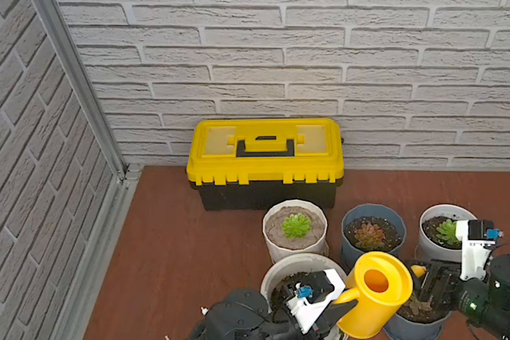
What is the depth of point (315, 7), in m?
0.92
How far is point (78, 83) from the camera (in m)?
1.03
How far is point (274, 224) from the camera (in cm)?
98.3
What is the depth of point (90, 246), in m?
1.12
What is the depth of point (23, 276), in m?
0.86
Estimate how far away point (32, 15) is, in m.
0.88
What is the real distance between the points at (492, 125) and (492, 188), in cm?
17.0
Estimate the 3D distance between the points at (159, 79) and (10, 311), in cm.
57.6
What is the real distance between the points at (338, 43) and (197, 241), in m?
0.56
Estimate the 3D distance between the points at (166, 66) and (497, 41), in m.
0.74
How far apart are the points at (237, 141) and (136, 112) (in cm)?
29.0
